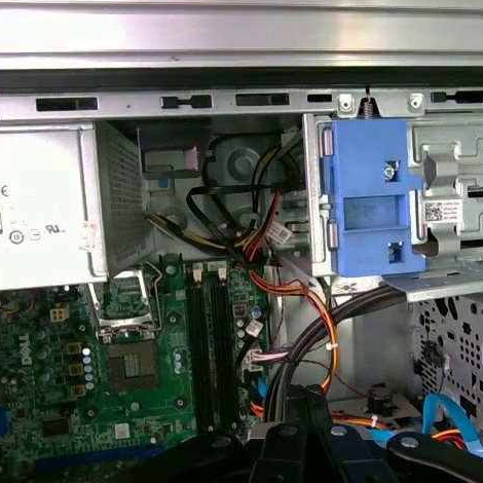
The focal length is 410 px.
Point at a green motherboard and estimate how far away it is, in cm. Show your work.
Pixel: (89, 401)
Edges: (0, 394), (240, 349)
Size in pixels = √((240 − 0)² + (394 − 349)²) = 244 px
True size ≈ 20.0 cm
Depth = focal length × true size ÷ size in pixels = 410 × 20.0 ÷ 244 = 33.6 cm
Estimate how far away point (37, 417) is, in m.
0.339
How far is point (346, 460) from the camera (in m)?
0.098
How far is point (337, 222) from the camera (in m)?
0.212
